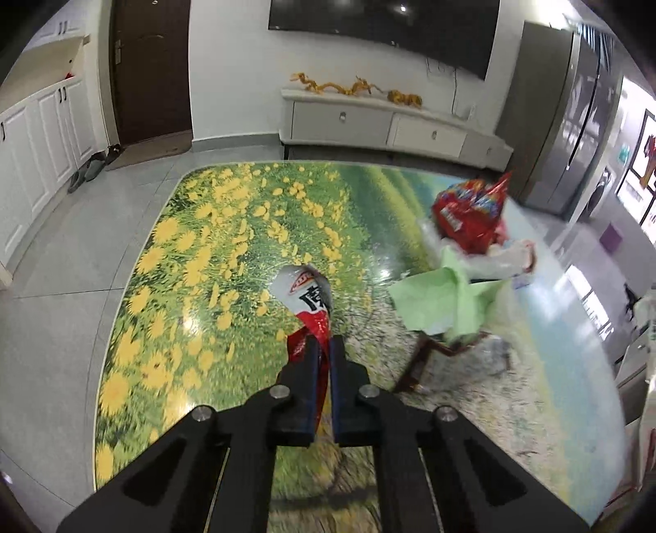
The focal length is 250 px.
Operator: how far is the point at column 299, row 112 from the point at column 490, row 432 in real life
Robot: Roughly 143.8 cm.
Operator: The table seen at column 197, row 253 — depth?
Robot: 21.4 cm.
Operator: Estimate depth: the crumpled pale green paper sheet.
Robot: It's 19.4 cm away.
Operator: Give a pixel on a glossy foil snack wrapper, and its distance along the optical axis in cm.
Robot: column 305, row 297, 14.6 cm
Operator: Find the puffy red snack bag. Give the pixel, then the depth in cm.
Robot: column 469, row 219, 19.9 cm
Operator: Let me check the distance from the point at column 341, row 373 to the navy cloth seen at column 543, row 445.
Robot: This photo doesn't show any navy cloth.
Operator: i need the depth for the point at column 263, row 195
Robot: 28.3 cm.
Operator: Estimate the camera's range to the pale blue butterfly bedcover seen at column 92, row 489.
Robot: The camera can't see the pale blue butterfly bedcover from here.
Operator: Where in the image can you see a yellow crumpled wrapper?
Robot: This image doesn't seem to have a yellow crumpled wrapper in it.
